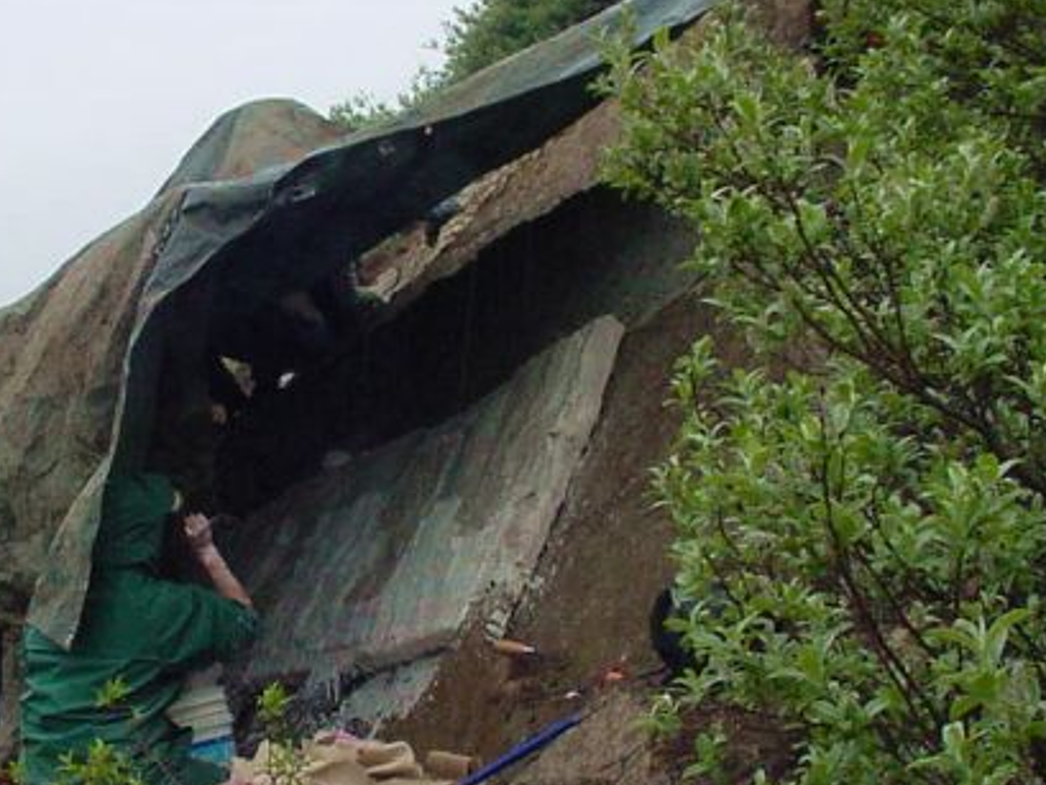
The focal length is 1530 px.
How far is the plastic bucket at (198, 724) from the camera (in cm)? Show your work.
Opposite edges: (202, 670), (228, 769)
Real size ≈ 34.2 cm
Size in pixels = √((228 - 202)² + (769 - 670)²) = 102 px
Distance from the camera = focal length · real size / size in pixels = 1530 · 34.2 / 102 = 513.0 cm
